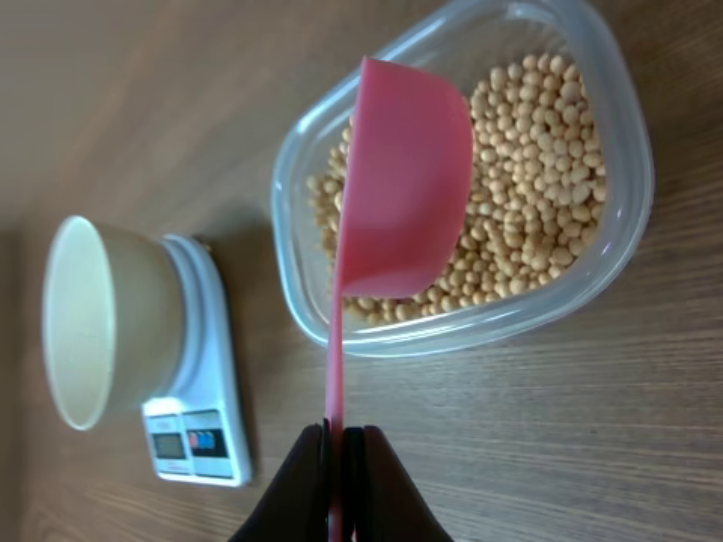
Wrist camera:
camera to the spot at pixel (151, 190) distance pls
About 52.5 cm
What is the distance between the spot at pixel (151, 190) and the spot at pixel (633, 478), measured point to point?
About 50.0 cm
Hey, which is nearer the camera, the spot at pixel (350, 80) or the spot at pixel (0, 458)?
The spot at pixel (350, 80)
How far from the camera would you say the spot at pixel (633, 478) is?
About 19.8 cm
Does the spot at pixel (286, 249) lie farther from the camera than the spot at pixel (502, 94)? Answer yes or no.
Yes
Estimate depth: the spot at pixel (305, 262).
About 23.9 cm
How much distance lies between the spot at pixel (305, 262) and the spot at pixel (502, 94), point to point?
About 11.6 cm
